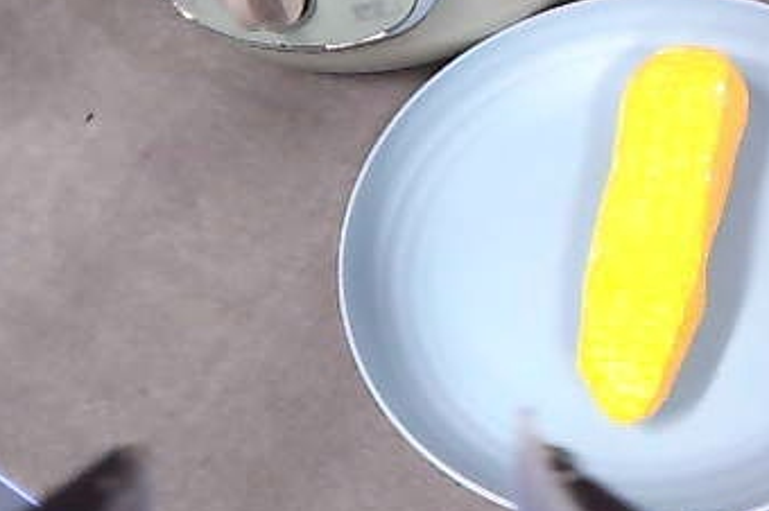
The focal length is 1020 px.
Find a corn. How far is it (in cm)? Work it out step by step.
Position in the image: (684, 102)
Endpoints: (614, 418), (698, 47)
Span in the image = sqrt((698 - 614)^2 + (418 - 47)^2) = 380 px
True span ≈ 12.8 cm
Distance from the camera = focal length * true span / span in the image = 1020 * 12.8 / 380 = 34.4 cm
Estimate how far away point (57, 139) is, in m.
0.48
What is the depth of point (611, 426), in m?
0.33
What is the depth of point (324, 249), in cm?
40.6
